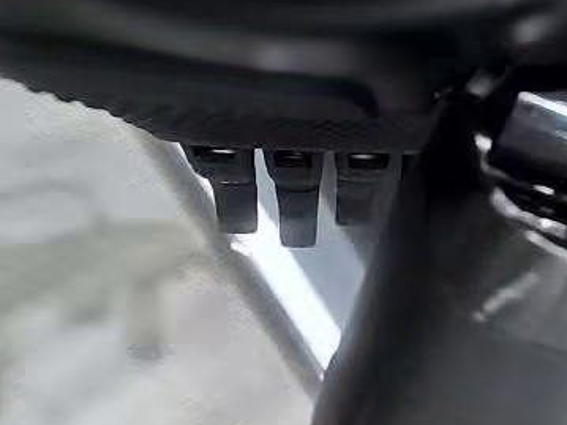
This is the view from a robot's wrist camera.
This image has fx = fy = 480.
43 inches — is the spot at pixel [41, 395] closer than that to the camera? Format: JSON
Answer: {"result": true}
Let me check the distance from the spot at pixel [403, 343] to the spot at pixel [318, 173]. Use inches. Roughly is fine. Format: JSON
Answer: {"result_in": 2}
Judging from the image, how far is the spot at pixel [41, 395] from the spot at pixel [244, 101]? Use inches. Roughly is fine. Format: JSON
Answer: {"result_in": 24}
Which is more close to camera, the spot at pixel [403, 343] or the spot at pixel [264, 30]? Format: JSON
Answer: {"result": "spot at pixel [264, 30]"}
